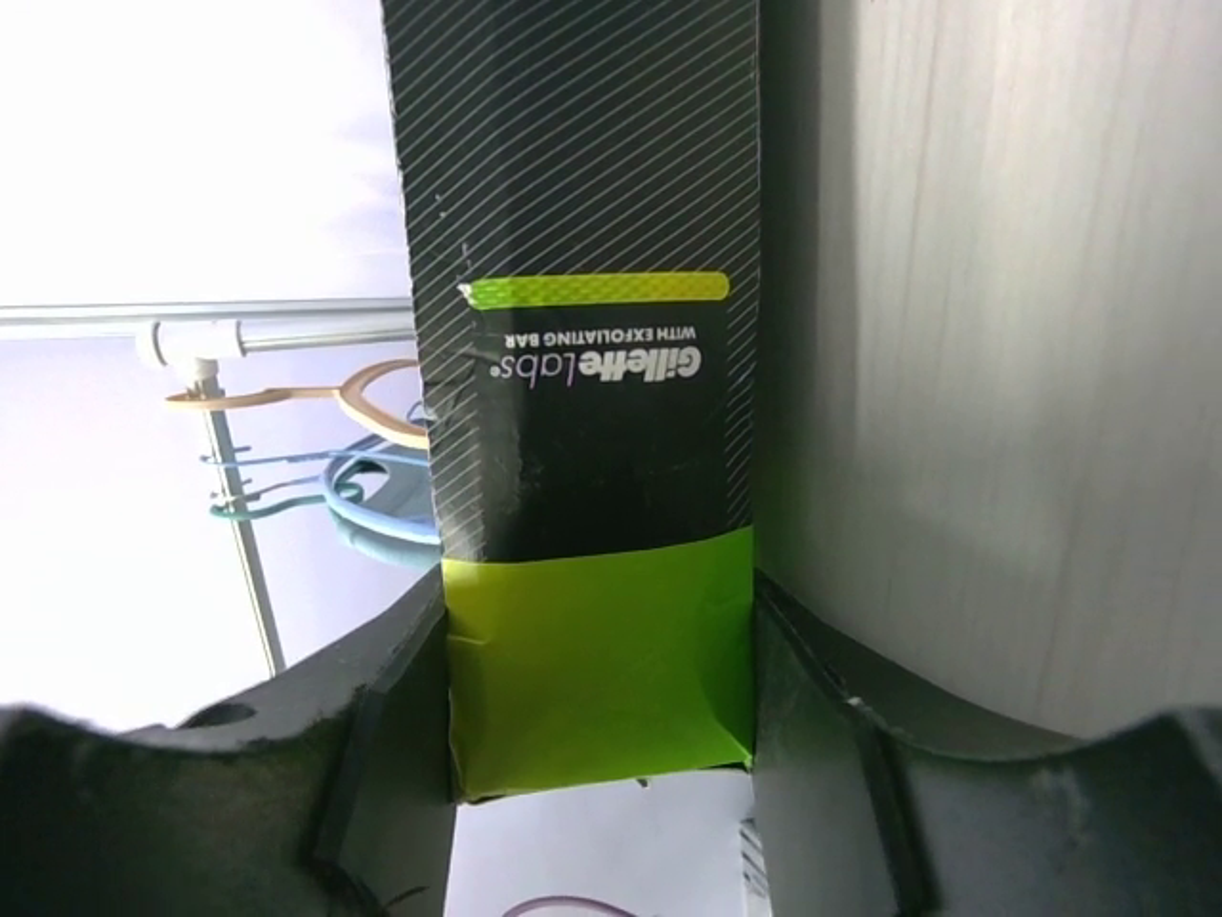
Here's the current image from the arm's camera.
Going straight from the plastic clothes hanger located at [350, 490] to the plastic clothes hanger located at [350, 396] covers 8.8cm.
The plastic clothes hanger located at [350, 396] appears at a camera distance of 49.9cm.
